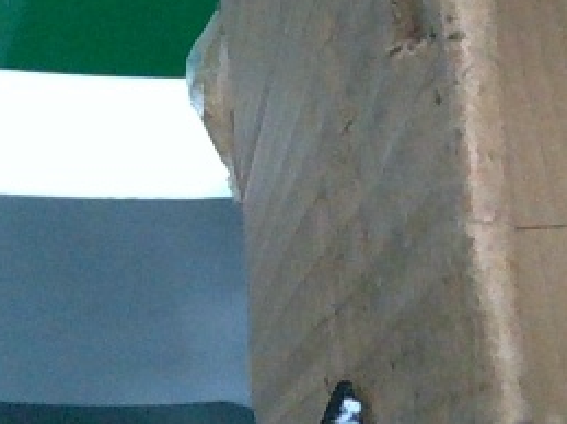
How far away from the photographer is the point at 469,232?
65 mm

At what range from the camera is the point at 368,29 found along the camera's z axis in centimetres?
8.5

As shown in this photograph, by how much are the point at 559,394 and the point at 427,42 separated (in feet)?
0.679

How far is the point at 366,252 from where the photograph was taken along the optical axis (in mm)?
92

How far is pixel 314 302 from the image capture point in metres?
0.118

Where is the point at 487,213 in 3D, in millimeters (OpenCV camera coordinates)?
(15, 0, 65)

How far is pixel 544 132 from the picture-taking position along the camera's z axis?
0.944 ft

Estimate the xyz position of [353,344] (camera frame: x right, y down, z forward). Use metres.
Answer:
(0.008, 0.015, 0.098)

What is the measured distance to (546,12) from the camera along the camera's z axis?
30.5 cm

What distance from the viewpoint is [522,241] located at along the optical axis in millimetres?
273

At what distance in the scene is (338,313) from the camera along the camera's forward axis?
0.105 m

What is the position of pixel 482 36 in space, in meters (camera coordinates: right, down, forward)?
(0.015, -0.013, 0.067)

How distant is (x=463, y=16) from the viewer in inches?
2.65
